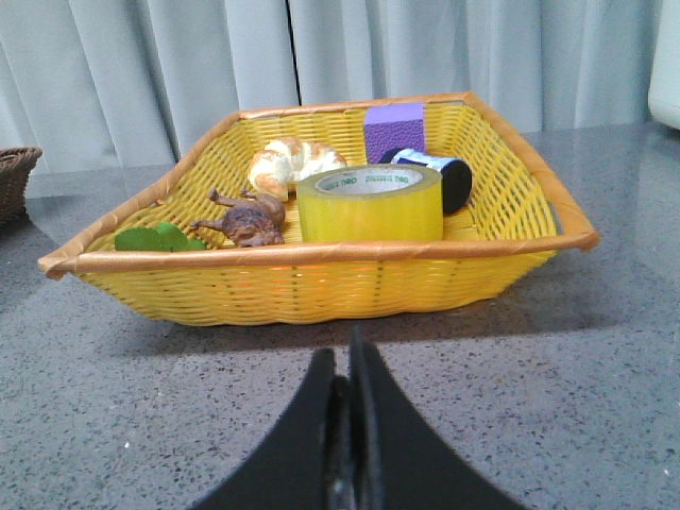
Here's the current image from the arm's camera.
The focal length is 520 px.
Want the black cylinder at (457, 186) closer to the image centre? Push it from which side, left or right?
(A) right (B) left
A
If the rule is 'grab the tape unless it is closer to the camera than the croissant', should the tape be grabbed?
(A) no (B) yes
A
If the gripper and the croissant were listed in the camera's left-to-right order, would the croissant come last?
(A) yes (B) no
B
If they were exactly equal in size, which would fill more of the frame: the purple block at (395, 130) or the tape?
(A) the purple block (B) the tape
B
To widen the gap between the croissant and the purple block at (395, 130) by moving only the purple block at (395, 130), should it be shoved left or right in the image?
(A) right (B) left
A
